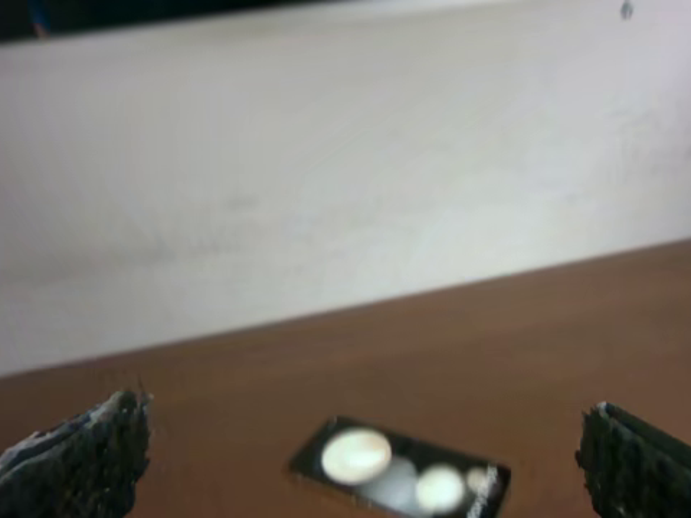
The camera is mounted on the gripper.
Depth estimate for the spot at 657,386, please.
Answer: approx. 395 mm
I want the one farther from the camera, the spot at 226,405 or the spot at 449,274.
Answer: the spot at 449,274
Depth estimate for the spot at 626,476, please.
Answer: approx. 80 mm
what is distance of the spot at 15,182 to the camera
Answer: approx. 557 mm
Checking: how far is the spot at 467,407 from my camera right now?
Answer: approx. 416 mm
How far apart are the spot at 657,386 and the spot at 226,405 in real space, point to point?
Answer: approx. 408 mm
